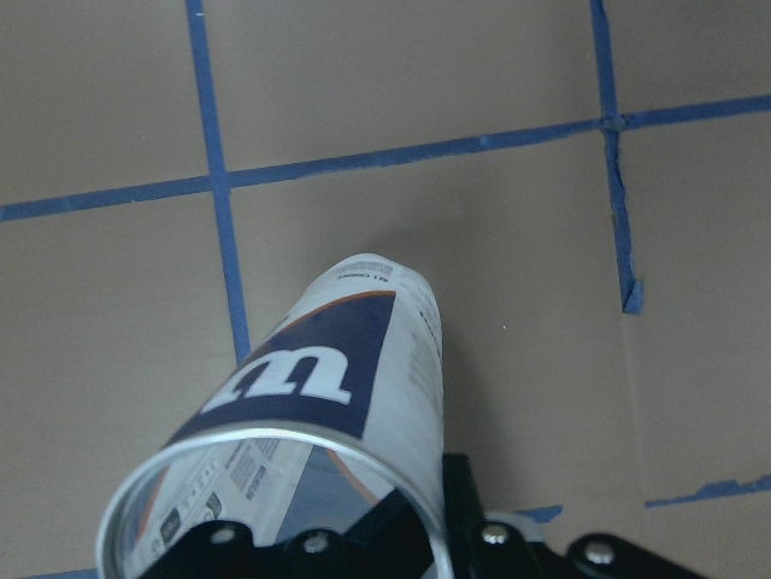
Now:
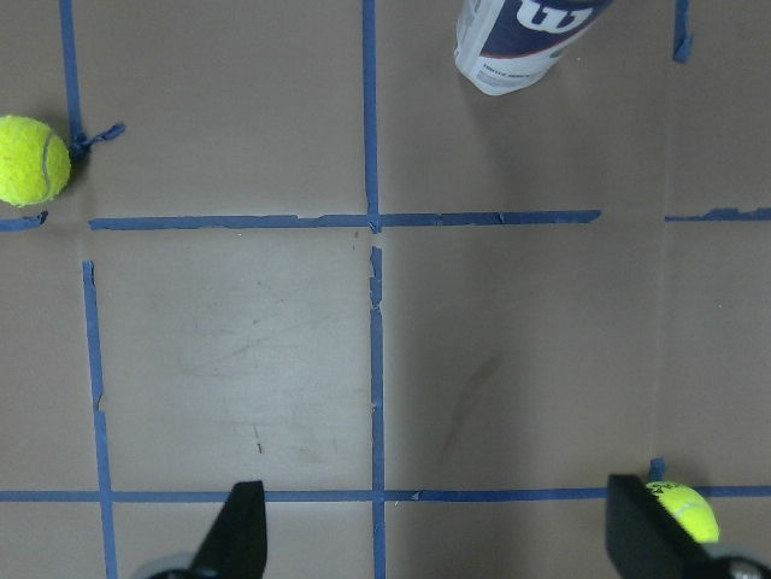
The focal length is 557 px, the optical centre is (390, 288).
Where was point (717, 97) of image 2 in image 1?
[686, 348]
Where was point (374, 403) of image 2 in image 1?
out of view
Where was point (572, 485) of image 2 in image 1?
out of view
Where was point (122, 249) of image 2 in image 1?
out of view
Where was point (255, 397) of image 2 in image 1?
out of view
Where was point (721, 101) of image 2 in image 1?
[691, 354]
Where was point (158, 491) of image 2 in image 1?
out of view
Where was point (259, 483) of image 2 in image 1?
on the gripper
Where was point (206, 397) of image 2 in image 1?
out of view
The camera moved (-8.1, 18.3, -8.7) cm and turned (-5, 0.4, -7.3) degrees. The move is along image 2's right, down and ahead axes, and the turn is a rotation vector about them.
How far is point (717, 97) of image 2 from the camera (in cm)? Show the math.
Match in image 1: (686, 348)
Lens distortion: small
Without the rotation = (686, 348) rotated by (5, -0.4, 7.3) degrees = (672, 336)
Parallax in y = 336 − 97 = 239 px
Pixels from centre = 336 − 288 = 48 px
Depth = (focal length × move down − pixels from centre × move ahead) / parallax = (557 × 18.3 − 48 × (-8.7)) / 239 = (10193.1 − (-417.6)) / 239 = 10610.7 / 239 = 44.4 cm
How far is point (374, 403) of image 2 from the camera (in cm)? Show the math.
Match in image 1: out of view, so can't triangulate
Depth ≈ 47.9 cm
